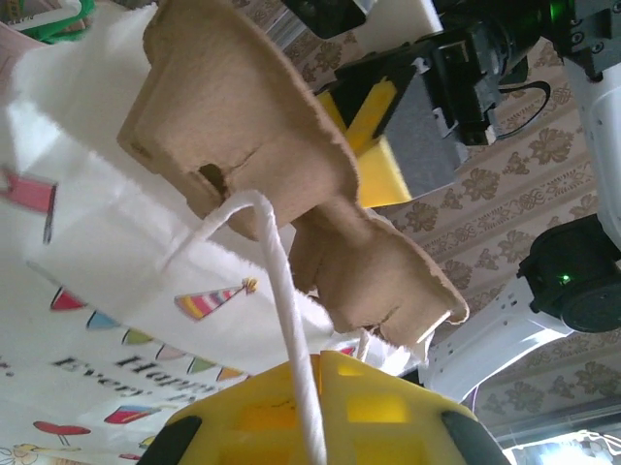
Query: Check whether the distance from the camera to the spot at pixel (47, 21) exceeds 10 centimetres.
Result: yes
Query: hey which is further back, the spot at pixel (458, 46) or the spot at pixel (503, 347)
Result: the spot at pixel (503, 347)
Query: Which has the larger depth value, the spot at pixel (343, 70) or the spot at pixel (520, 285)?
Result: the spot at pixel (520, 285)
